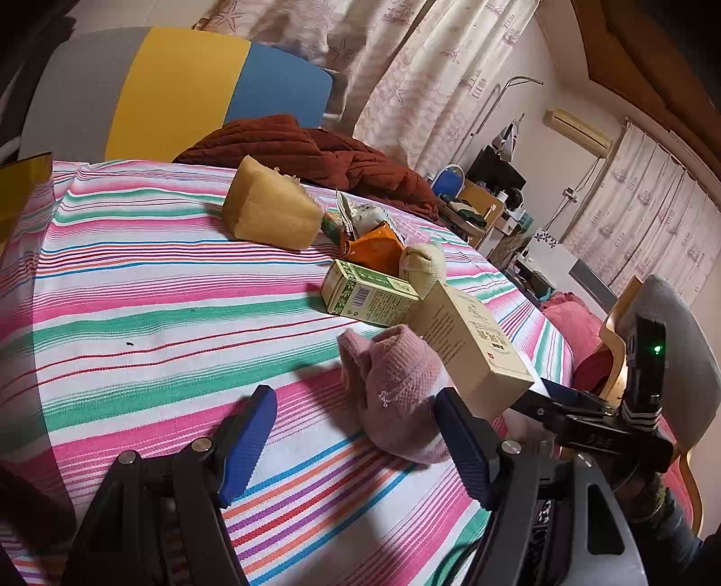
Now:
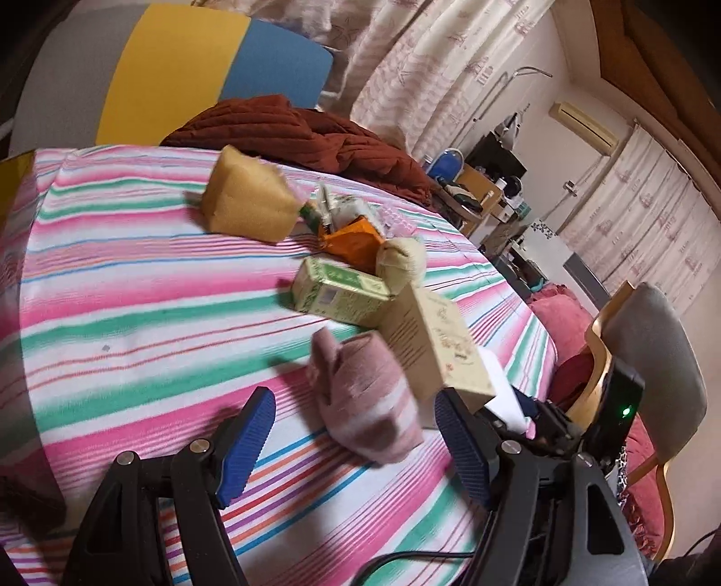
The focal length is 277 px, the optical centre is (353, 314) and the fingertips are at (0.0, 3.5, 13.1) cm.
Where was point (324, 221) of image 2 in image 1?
[347, 228]
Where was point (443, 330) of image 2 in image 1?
[477, 323]
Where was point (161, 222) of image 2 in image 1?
[182, 228]
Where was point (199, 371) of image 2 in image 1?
[232, 369]
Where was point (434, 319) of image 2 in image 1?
[467, 314]
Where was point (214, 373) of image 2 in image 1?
[248, 371]
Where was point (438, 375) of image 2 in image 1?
[483, 363]
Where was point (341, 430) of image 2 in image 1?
[380, 432]
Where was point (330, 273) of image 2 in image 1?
[361, 274]
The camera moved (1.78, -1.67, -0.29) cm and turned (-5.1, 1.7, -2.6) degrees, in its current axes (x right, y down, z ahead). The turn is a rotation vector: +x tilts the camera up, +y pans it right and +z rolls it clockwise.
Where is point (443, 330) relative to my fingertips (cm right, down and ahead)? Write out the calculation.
Same point in image 1: (477, 323)
Lens distortion: small
Without the rotation = (477, 323) rotated by (5.1, -1.7, 2.6) degrees = (467, 304)
Disparity in y = 304 - 330 = -26 px
Pixels from centre = 304 - 314 = -10 px
Depth = (focal length · move down - pixels from centre · move ahead) / disparity = (277 · (-1.67) - (-10) · (-0.29)) / (-26) = (-462.59 - 2.9) / (-26) = -465.49 / (-26) = 17.9 cm
Right of the camera ≈ 6.0 cm
Down from the camera ≈ 1.1 cm
From the fingertips = (right, down, depth) - fingertips = (6.0, 1.1, 17.9) - (0.0, 3.5, 13.1) = (6.0, -2.4, 4.8) cm
Between the fingers? no
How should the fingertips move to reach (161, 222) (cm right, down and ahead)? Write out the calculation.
Same point in image 1: (182, 228)
Lens distortion: too large to triangulate
Depth by eye ≈ 18.2 cm
Right of the camera ≈ -16.2 cm
Down from the camera ≈ -7.7 cm
From the fingertips = (right, down, depth) - fingertips = (-16.2, -7.7, 18.2) - (0.0, 3.5, 13.1) = (-16.2, -11.2, 5.1) cm
Between the fingers? no
